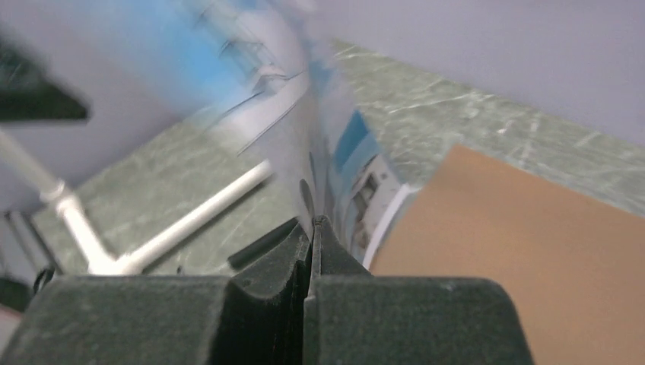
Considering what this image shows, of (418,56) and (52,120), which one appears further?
(418,56)

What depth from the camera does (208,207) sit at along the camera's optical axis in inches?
18.86

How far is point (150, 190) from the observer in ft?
1.776

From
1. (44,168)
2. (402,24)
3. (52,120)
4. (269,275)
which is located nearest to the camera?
(269,275)

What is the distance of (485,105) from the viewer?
608 mm

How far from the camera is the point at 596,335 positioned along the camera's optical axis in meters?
0.352

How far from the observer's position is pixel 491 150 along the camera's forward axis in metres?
0.535

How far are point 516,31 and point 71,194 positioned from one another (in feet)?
2.504

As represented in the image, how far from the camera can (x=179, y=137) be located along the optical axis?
0.623 meters

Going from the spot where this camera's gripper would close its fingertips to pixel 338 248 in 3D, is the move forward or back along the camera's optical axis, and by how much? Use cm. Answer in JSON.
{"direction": "back", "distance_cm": 4.7}

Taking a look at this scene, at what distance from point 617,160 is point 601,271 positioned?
208 millimetres

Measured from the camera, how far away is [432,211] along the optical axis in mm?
469

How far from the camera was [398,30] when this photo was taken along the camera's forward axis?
0.689 m

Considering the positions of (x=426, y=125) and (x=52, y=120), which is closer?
(x=52, y=120)

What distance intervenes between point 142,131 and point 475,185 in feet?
1.968

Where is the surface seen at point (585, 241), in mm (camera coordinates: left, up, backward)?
(-332, -78, -422)

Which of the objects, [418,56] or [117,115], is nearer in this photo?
[117,115]

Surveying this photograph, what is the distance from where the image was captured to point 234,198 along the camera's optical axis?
499mm

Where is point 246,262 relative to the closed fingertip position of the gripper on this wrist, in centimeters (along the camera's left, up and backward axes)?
(10.4, -9.0, -29.0)

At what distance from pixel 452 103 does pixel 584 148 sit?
0.728 feet

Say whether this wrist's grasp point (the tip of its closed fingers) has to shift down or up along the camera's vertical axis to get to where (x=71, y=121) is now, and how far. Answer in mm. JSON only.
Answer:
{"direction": "up", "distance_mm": 56}

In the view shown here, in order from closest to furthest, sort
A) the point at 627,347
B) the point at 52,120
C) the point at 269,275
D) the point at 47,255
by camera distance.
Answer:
the point at 269,275
the point at 52,120
the point at 627,347
the point at 47,255

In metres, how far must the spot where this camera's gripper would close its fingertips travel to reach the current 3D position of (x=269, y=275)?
0.071

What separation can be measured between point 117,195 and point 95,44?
0.784 ft

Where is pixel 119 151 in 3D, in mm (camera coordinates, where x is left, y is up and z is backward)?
(392, 55, -612)

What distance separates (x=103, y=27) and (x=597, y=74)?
76.6 centimetres

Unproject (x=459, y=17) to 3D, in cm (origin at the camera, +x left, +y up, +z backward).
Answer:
(-23.4, 29.4, -58.8)
